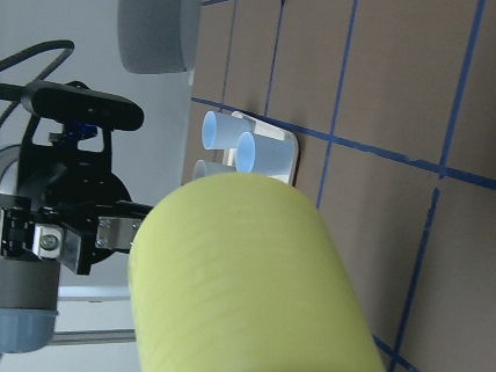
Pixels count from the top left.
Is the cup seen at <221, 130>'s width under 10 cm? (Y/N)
Y
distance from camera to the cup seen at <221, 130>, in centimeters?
105.2 cm
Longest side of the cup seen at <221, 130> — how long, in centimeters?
10.2 cm
